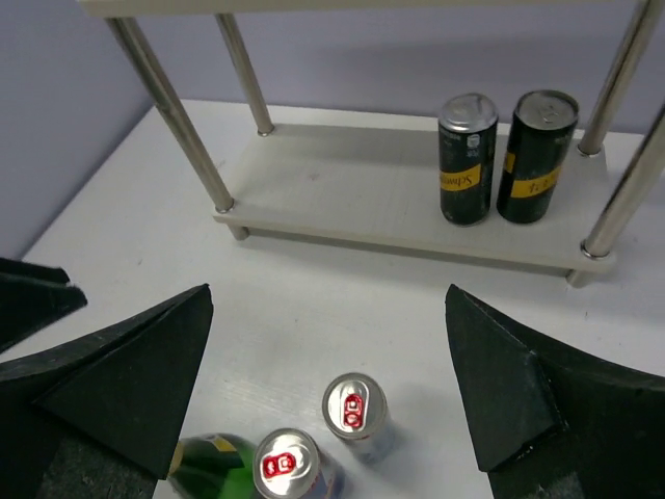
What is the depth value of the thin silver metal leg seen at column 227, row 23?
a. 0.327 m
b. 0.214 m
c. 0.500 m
c
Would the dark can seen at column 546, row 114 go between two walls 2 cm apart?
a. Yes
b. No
b
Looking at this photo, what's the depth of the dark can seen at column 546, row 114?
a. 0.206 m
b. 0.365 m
b
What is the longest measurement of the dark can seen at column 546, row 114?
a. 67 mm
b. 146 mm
b
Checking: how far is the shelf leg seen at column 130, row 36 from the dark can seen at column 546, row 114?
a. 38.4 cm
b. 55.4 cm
a
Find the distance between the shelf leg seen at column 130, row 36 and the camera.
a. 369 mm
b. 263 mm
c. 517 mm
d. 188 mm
a
